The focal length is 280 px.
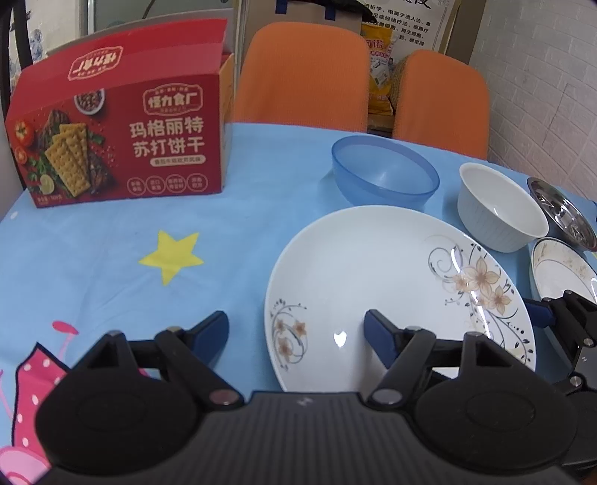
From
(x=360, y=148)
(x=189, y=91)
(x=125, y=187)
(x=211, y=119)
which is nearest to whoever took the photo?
(x=189, y=91)

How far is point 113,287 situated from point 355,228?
17.3cm

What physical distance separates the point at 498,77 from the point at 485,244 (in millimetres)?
1081

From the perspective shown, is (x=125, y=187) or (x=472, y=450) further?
(x=125, y=187)

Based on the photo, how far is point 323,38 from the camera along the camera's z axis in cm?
59.0

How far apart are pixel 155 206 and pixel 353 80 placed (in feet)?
2.108

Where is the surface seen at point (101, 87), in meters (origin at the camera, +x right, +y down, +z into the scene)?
(-0.156, -0.121, 0.139)

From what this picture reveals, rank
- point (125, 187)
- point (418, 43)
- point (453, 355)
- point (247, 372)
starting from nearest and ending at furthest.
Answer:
point (453, 355) → point (247, 372) → point (125, 187) → point (418, 43)

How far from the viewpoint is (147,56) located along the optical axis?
0.145 m

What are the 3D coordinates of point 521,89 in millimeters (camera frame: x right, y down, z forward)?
(790, -591, 670)

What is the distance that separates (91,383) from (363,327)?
0.133 m

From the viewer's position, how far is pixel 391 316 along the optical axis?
0.166m

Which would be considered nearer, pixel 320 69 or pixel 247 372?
pixel 247 372

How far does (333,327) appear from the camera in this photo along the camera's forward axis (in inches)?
6.06

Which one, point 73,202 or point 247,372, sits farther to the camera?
point 73,202

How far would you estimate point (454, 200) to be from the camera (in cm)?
28.5

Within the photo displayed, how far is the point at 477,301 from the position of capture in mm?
177

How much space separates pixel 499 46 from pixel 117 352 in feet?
4.559

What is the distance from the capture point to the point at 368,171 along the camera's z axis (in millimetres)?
275

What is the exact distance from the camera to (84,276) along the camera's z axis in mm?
156

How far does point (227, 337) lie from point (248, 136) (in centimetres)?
25.9

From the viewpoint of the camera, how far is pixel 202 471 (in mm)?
35

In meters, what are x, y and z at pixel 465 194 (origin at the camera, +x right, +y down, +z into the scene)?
(0.146, -0.050, 0.226)
